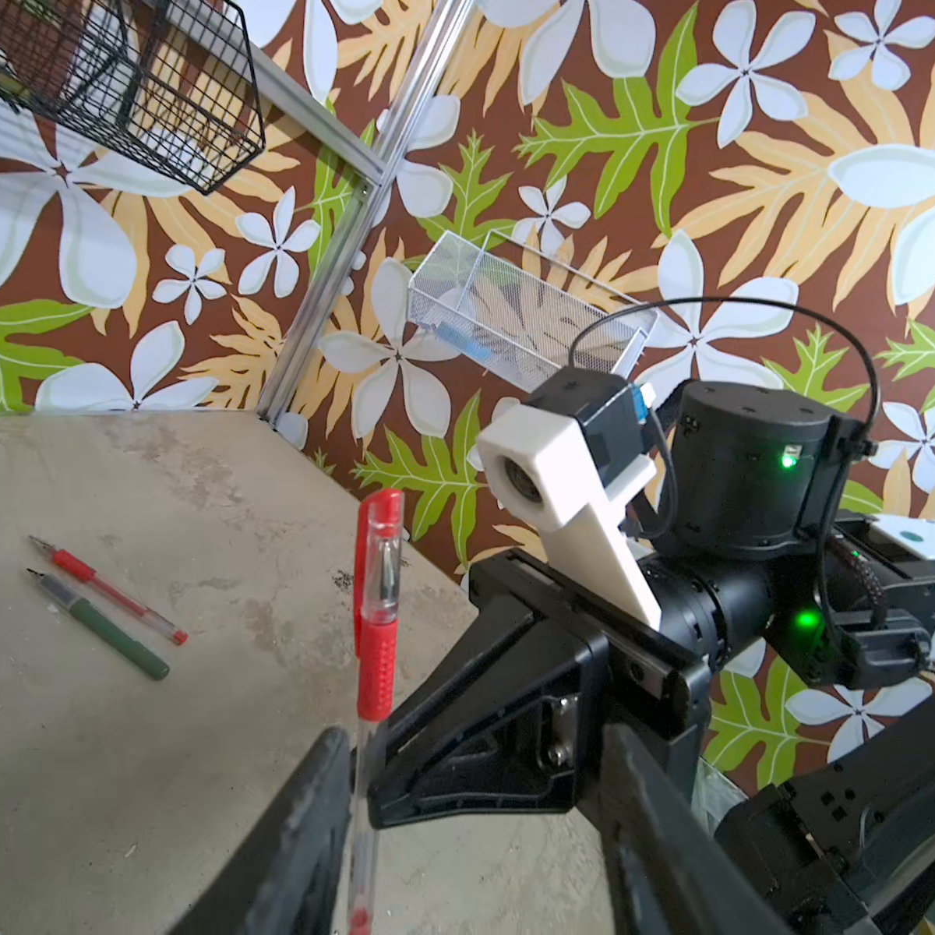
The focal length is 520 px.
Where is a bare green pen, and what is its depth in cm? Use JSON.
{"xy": [54, 586], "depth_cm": 37.3}
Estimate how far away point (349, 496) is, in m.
0.75
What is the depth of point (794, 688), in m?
0.64
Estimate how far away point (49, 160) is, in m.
0.45
